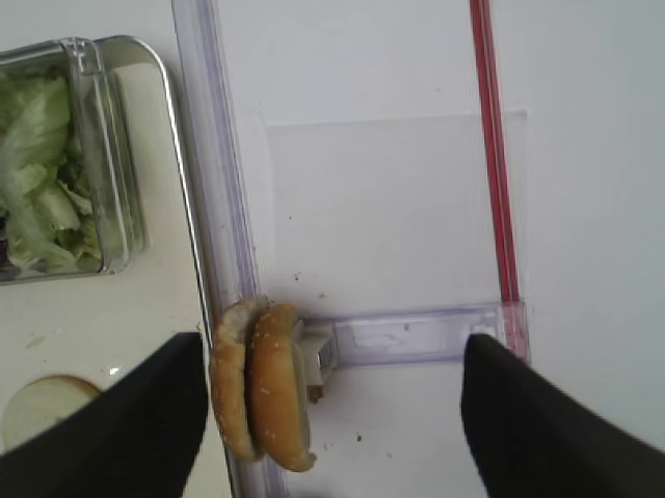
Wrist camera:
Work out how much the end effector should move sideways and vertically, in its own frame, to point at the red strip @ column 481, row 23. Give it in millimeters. Right: 85 millimeters, up: 79 millimeters
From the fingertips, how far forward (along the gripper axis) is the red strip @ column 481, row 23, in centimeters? 21.5 centimeters
